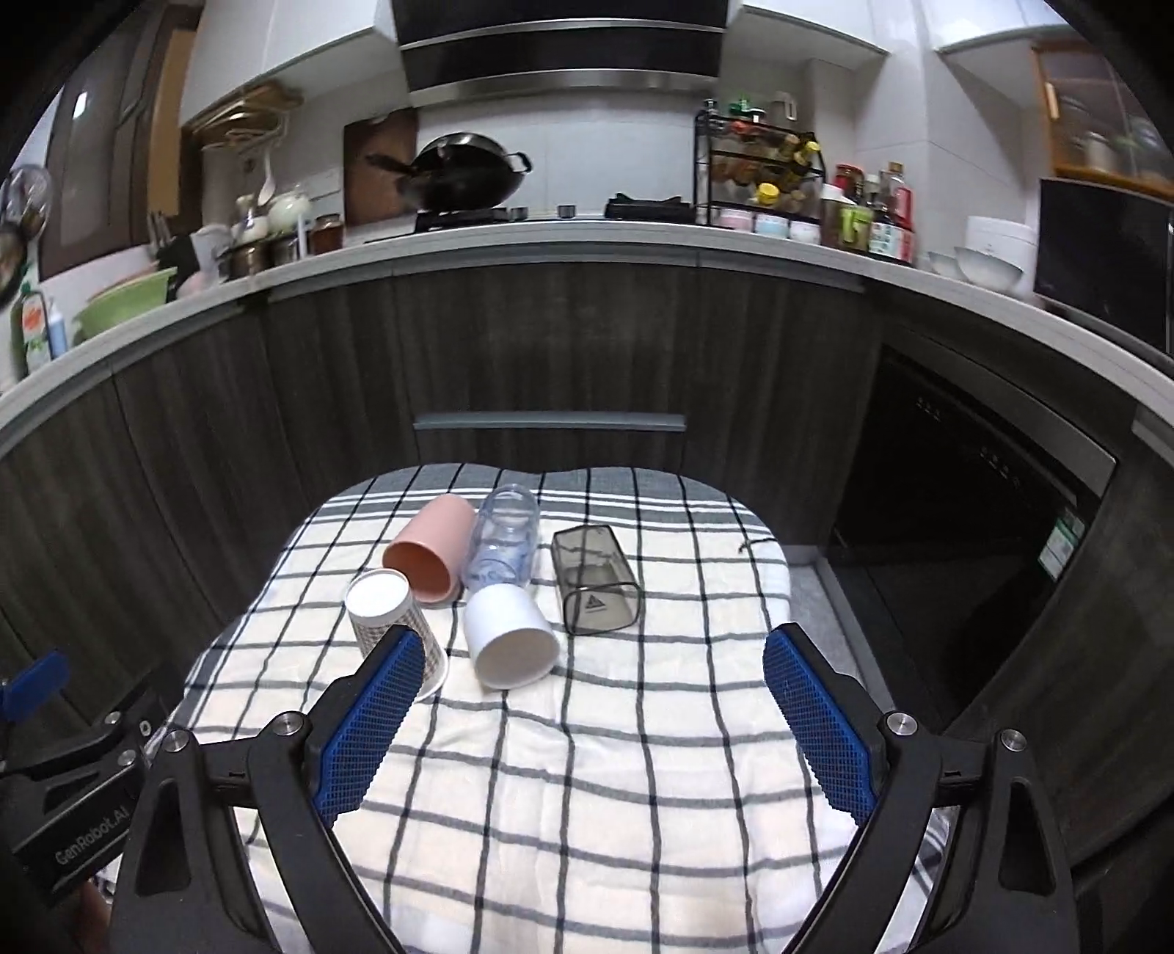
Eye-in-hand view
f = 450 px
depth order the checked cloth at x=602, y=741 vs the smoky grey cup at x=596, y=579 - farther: the smoky grey cup
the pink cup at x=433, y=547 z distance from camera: 38 cm
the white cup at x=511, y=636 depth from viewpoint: 31 cm
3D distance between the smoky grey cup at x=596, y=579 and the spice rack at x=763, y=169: 122 cm
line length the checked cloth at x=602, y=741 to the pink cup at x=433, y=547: 22 cm
